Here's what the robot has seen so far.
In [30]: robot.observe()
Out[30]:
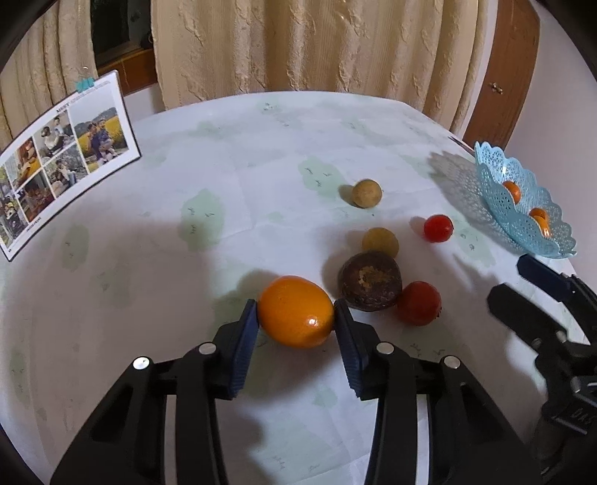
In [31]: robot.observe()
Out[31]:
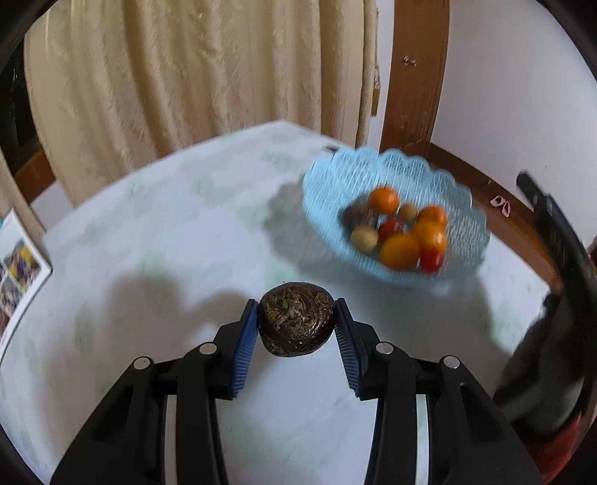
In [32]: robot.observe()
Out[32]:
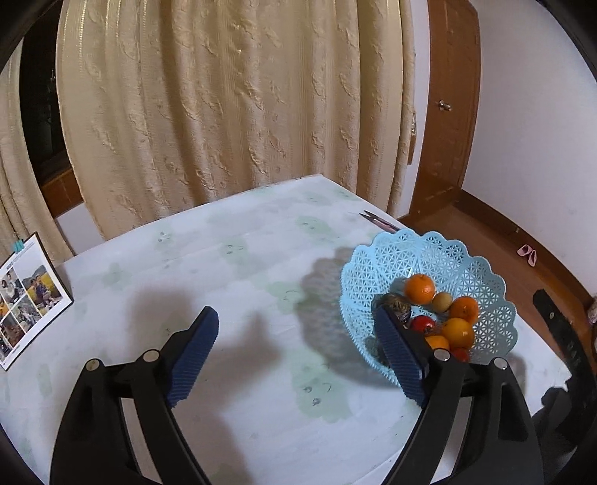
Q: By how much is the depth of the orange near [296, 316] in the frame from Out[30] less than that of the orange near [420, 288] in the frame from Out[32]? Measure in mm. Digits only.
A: 130
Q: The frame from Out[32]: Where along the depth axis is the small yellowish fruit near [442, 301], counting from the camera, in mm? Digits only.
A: 221
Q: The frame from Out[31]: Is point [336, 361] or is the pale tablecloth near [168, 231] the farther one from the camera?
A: pale tablecloth near [168, 231]
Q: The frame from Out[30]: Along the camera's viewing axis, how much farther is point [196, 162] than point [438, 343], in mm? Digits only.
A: 112
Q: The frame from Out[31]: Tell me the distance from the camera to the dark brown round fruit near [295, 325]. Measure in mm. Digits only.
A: 103
